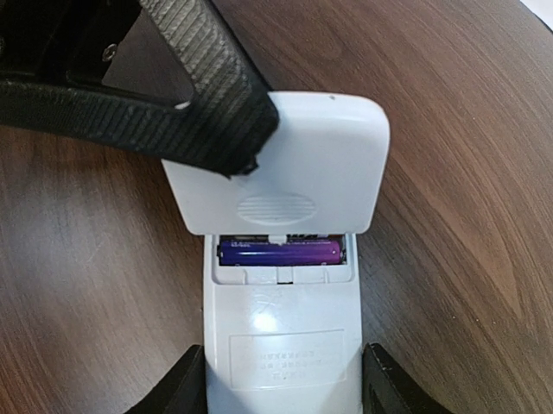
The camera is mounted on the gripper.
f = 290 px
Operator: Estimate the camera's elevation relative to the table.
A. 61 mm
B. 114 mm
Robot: B
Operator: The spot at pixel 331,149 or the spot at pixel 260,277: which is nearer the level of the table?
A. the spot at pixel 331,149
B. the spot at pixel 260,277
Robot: B
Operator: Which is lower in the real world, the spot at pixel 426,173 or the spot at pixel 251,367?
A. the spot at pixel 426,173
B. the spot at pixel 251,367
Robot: A
